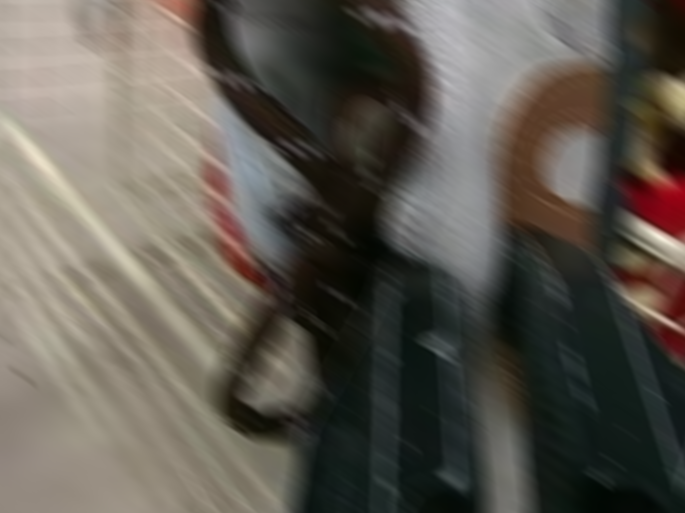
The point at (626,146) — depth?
Approximately 0.115 metres
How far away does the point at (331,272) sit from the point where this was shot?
Approximately 0.093 metres
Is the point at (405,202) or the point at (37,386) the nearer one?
The point at (405,202)
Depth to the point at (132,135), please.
Approximately 0.322 metres
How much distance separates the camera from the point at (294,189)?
Approximately 0.099 metres
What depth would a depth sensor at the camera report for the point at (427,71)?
Approximately 0.081 metres
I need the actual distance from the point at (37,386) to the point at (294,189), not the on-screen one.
Approximately 0.195 metres
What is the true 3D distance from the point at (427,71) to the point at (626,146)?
Approximately 0.051 metres
